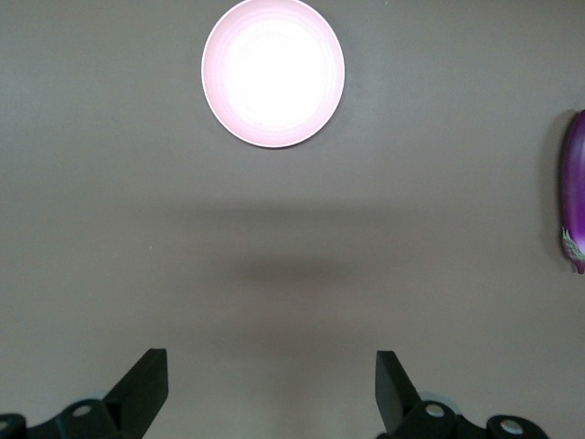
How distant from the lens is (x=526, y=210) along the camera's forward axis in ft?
1.776

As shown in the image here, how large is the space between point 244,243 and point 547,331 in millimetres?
518

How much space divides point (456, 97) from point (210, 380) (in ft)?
1.957

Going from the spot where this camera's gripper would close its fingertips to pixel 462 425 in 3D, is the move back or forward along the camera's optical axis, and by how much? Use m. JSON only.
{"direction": "back", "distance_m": 0.063}

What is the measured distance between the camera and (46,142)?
0.530 m

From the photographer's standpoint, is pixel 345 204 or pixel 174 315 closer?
pixel 345 204

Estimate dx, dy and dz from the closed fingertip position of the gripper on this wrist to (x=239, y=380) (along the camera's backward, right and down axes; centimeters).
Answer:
(-44.0, -8.5, 20.6)

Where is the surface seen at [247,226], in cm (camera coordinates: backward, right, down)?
(-55.1, -7.5, 0.4)

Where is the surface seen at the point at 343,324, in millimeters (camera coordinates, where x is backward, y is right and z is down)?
(-578, 78, 164)

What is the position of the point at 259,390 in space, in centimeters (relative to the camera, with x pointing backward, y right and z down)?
(-60.8, -6.2, 28.9)

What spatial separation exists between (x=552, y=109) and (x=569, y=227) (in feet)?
0.582

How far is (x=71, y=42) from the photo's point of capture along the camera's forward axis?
0.500 meters

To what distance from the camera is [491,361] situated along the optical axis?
0.587 m

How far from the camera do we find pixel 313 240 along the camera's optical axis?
553 millimetres

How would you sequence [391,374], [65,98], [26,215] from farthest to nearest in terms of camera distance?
[26,215], [65,98], [391,374]

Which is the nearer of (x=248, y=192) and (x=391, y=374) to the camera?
(x=391, y=374)

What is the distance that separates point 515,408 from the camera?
1.970 feet

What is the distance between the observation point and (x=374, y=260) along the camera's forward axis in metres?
0.559

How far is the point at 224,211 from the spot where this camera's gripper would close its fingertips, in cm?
40.3

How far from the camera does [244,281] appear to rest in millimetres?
568

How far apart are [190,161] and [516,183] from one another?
0.495 m

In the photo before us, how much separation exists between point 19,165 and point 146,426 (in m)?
0.576

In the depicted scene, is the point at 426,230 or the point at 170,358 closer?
the point at 426,230

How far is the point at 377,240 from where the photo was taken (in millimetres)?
553

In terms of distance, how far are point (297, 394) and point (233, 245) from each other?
0.283 meters

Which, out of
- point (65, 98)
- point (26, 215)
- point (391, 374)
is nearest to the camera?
point (391, 374)

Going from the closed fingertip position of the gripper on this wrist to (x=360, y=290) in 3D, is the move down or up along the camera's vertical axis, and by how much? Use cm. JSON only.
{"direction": "down", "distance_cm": 4.5}
